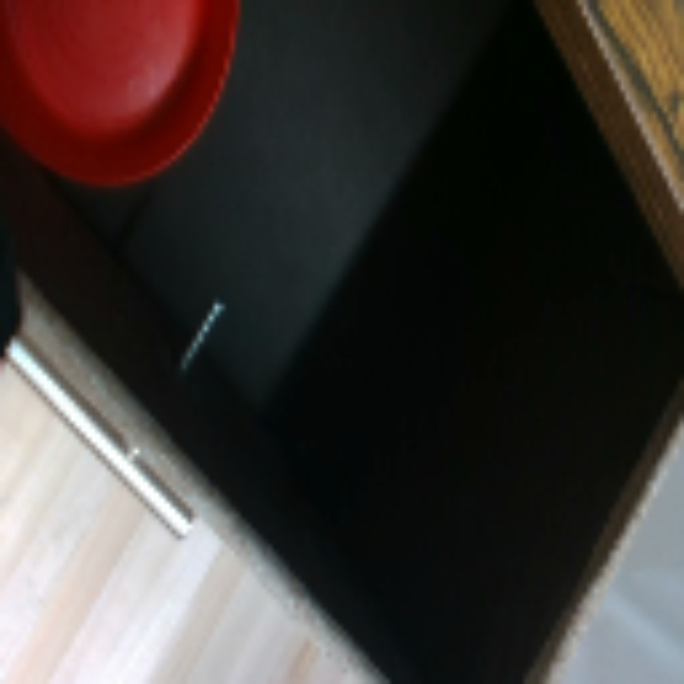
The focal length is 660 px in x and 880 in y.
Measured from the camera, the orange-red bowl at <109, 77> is 31.0cm away.
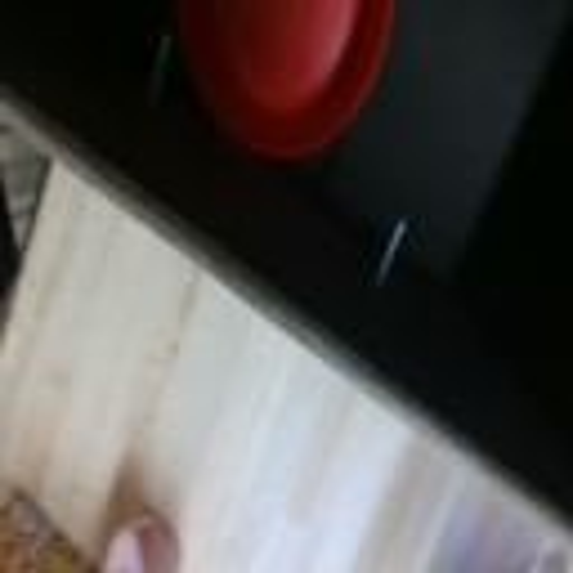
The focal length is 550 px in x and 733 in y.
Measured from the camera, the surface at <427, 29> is 33.5cm away.
